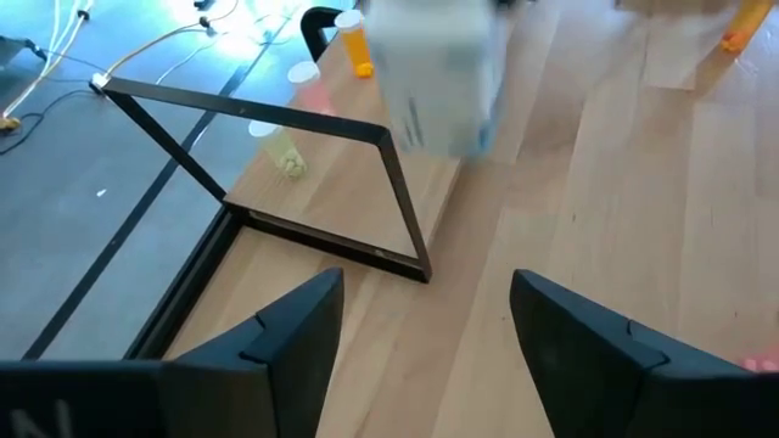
A person stands across from the camera looking straight at it. To that person, is the large white bottle at 436,38 on the left or right side of the white cap at 304,72?
left
Exchanging the large white bottle at 436,38 with the white cap at 304,72, does the white cap at 304,72 travel toward the image's right or left side?
right
If the white cap at 304,72 were put where the large white bottle at 436,38 is and the large white bottle at 436,38 where the white cap at 304,72 is, would the large white bottle at 436,38 be moving toward the camera?
no
